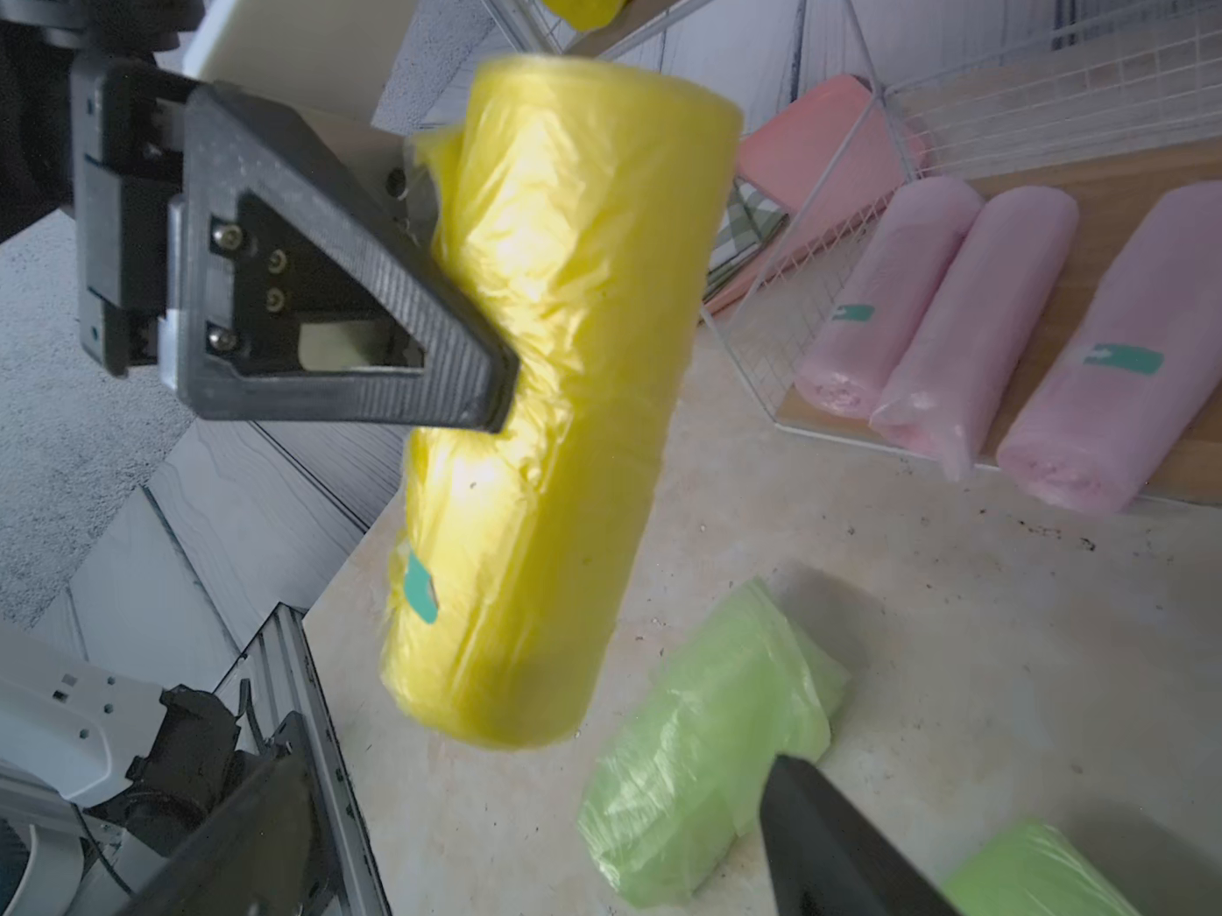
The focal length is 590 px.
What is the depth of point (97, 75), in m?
0.110
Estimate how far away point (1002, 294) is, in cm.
27.0
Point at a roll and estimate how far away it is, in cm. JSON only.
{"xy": [582, 205], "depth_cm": 9.6}
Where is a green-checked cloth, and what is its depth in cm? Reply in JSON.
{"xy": [752, 223], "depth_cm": 50.0}
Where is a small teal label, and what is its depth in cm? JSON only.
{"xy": [1113, 355], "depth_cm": 22.0}
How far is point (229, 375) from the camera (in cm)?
12.6
